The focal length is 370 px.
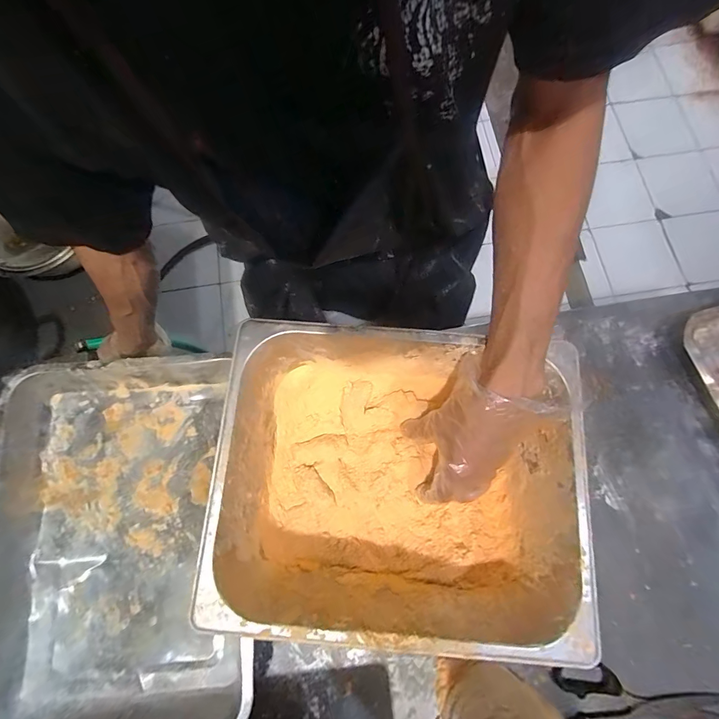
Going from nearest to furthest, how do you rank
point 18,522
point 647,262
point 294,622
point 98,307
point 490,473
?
1. point 294,622
2. point 490,473
3. point 18,522
4. point 98,307
5. point 647,262

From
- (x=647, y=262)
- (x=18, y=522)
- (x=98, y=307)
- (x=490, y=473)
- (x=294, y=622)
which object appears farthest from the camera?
(x=647, y=262)

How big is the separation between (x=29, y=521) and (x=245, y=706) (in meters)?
0.309

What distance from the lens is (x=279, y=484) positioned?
44.0 centimetres

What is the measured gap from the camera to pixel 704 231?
1.408m

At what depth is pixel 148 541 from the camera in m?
0.437

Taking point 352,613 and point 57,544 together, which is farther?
point 57,544

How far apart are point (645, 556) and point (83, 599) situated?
0.646 metres

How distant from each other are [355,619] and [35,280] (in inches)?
32.85

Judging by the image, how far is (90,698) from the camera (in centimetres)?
38.6

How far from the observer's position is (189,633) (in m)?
0.406

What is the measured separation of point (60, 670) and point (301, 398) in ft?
1.259

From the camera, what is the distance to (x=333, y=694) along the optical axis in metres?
0.398

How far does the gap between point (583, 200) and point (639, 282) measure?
1542 mm

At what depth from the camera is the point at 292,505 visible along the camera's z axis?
0.437 metres

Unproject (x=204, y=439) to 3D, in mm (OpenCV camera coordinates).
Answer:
(-196, 101, 465)

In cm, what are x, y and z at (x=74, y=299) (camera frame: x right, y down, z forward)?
(-55.4, -11.7, 71.6)

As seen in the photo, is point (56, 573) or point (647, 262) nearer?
point (56, 573)

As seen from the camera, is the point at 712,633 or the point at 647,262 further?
the point at 647,262

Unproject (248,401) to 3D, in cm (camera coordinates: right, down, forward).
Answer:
(-10.9, 4.1, 36.3)

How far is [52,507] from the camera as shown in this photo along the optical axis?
16.99 inches

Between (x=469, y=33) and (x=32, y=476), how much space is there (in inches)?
22.74

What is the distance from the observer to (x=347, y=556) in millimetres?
418
